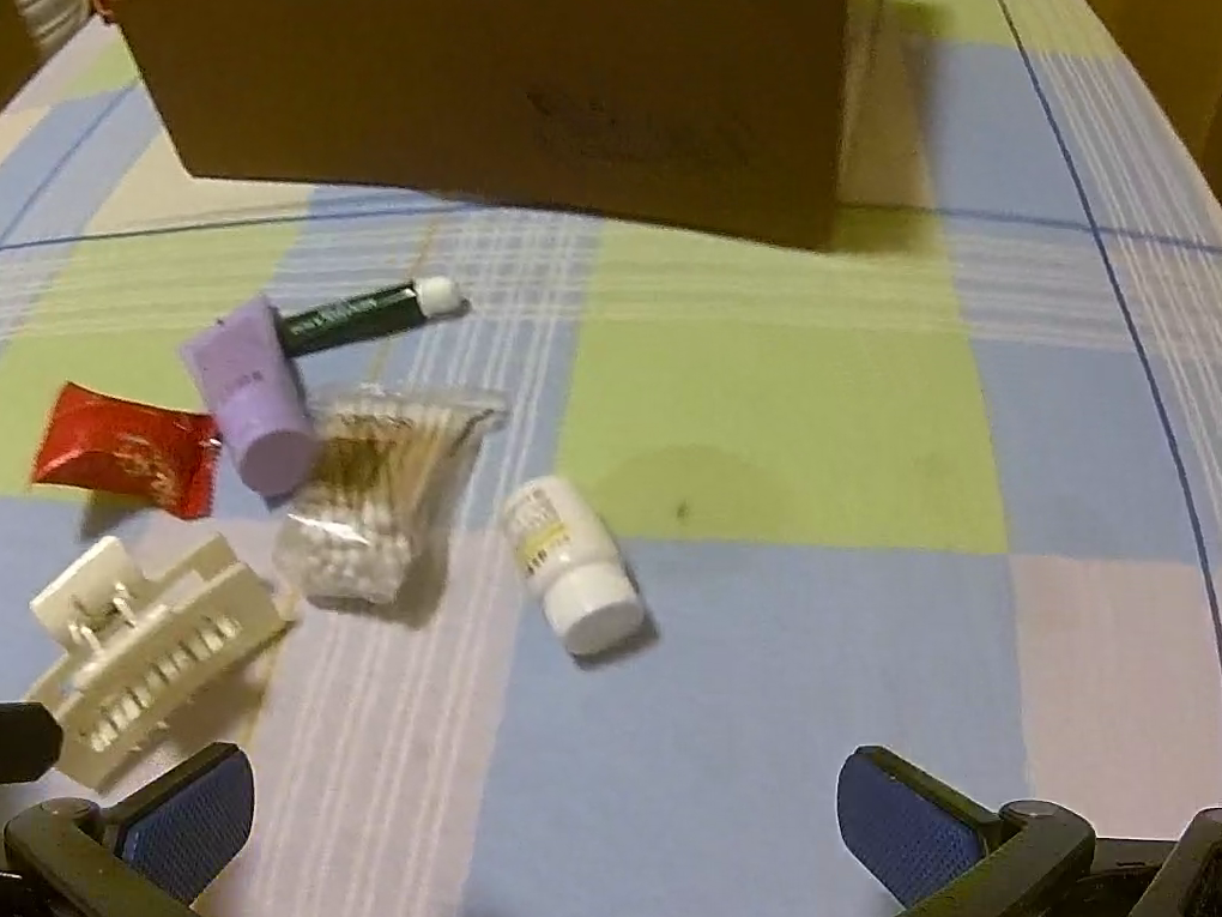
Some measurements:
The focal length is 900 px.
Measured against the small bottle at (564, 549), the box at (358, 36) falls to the left in the image.
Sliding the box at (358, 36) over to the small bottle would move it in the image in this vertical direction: down.
